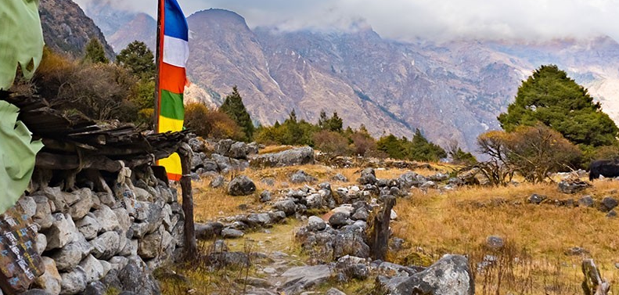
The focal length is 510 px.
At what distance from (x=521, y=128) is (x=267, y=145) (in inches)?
797

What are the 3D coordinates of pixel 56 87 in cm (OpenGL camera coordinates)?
(-1571, 377, -3024)

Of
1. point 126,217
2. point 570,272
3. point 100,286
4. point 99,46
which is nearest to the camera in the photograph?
point 100,286

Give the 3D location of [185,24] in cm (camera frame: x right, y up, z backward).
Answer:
(-293, 287, -1182)

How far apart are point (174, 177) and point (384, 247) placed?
16.9 feet

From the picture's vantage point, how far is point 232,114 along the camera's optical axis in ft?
167

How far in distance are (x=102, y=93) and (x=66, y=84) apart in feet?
7.31

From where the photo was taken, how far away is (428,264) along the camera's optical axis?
11.2 meters

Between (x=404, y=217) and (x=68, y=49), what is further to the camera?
(x=68, y=49)

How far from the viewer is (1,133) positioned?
4219 millimetres

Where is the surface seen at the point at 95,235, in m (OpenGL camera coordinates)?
(-3.17, -1.29, -7.18)

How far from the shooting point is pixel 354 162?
35.8 metres

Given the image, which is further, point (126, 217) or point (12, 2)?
point (126, 217)

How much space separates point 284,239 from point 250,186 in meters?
6.48

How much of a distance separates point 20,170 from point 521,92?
4806cm

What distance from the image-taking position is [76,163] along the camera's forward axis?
22.8ft

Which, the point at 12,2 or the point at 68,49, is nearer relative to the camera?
the point at 12,2

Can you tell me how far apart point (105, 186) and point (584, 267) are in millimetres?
6721

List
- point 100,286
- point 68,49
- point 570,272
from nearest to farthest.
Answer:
point 100,286 < point 570,272 < point 68,49

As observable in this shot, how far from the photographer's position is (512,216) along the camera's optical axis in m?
17.5

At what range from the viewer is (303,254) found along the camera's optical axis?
12.8m

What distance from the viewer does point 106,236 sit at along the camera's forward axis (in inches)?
295

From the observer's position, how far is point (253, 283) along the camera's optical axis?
9831 mm
